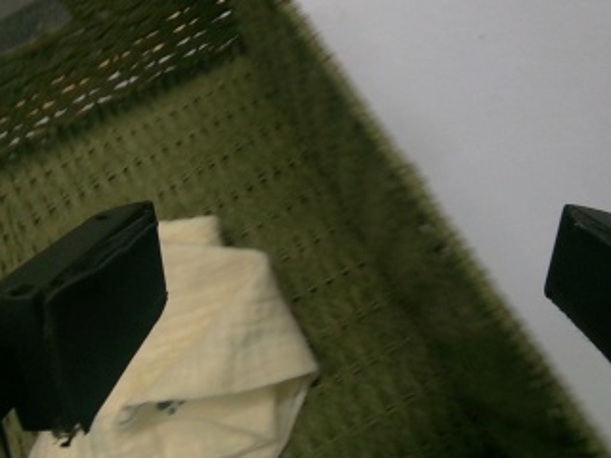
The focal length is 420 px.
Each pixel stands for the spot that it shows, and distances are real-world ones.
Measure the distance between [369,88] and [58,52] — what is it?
0.625 feet

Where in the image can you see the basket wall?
[373,249]

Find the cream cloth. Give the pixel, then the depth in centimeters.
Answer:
(220,352), 19.8 centimeters

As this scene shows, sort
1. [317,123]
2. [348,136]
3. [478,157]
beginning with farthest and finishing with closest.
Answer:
1. [478,157]
2. [317,123]
3. [348,136]

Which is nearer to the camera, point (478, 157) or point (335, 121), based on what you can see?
point (335, 121)

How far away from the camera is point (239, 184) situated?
0.265 metres

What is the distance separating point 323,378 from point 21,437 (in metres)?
0.170

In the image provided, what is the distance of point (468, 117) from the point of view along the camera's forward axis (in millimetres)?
264

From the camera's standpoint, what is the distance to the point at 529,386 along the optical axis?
11.6cm

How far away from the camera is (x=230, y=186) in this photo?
0.265 metres

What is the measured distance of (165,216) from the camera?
0.264 m

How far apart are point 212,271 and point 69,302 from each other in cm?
15.6

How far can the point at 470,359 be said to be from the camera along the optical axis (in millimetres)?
158

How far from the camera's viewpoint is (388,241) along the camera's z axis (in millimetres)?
184

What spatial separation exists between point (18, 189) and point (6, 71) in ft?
0.256

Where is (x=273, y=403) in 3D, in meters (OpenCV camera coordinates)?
(-0.015, 0.087, 0.208)

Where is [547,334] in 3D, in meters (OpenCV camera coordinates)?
(0.132, 0.058, 0.218)

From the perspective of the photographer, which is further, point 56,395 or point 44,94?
point 44,94

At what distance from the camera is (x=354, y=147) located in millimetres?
160
